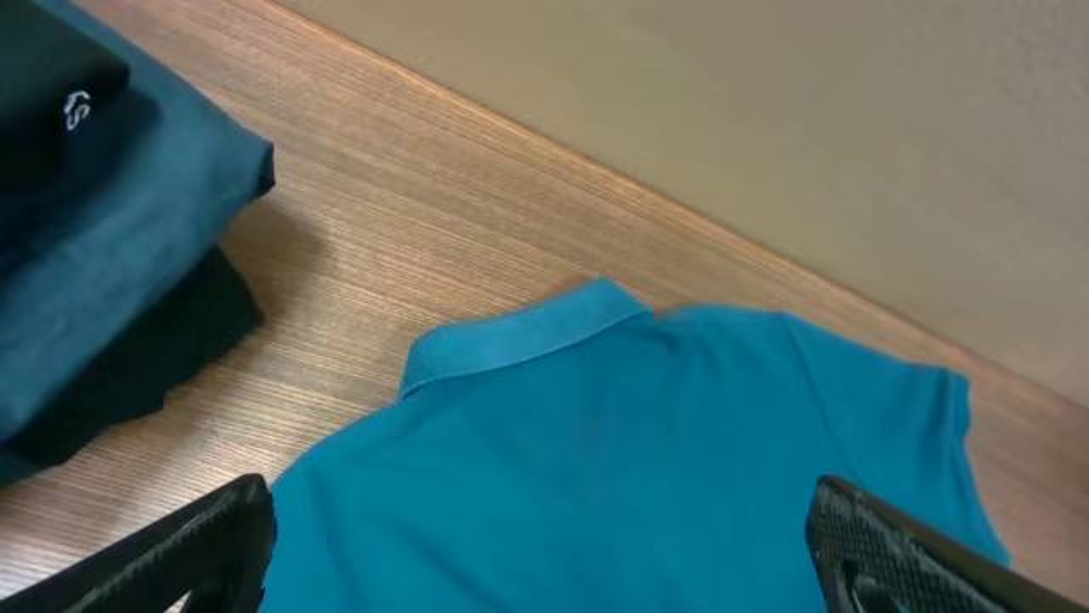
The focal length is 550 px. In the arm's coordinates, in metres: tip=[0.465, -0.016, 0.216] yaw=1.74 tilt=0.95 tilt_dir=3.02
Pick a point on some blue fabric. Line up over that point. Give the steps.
Blue fabric: at (647, 460)
Spot straight below the gripper: (382, 541)
Error right in the picture ≈ 0.163 m
Error up in the picture ≈ 0.051 m
Picture right, in the arm's axes = (cos(yaw), sin(yaw)) = (cos(1.74), sin(1.74)) = (-0.168, 0.986)
Picture up, in the arm's axes = (-sin(yaw), cos(yaw)) = (-0.986, -0.168)
Move = error right * picture right + error up * picture up = 0.163 * (-0.168, 0.986) + 0.051 * (-0.986, -0.168) = (-0.078, 0.152) m
Target = tip + move = (0.465, -0.016) + (-0.078, 0.152) = (0.387, 0.136) m
Length of the move = sqrt((-0.078)^2 + 0.152^2) = 0.171 m
Lined up to begin with (within 0.02 m)? 0.171 >= 0.02, so no
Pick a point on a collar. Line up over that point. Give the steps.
Collar: at (509, 341)
Spot straight below the gripper: (382, 541)
Error right in the picture ≈ 0.065 m
Error up in the picture ≈ 0.122 m
Picture right, in the arm's axes = (cos(yaw), sin(yaw)) = (cos(1.74), sin(1.74)) = (-0.168, 0.986)
Picture up, in the arm's axes = (-sin(yaw), cos(yaw)) = (-0.986, -0.168)
Move = error right * picture right + error up * picture up = 0.065 * (-0.168, 0.986) + 0.122 * (-0.986, -0.168) = (-0.131, 0.044) m
Target = tip + move = (0.465, -0.016) + (-0.131, 0.044) = (0.334, 0.028) m
Length of the move = sqrt((-0.131)^2 + 0.044^2) = 0.138 m
Lined up to begin with (within 0.02 m)? 0.138 >= 0.02, so no
